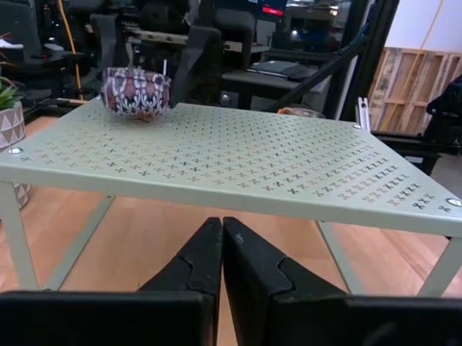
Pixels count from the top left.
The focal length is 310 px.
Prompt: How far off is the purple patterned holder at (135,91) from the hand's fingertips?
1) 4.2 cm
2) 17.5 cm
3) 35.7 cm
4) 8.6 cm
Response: 2

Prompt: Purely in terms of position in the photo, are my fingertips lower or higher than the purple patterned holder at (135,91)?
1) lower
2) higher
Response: 1

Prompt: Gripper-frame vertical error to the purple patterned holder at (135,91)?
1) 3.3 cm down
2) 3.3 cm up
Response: 2

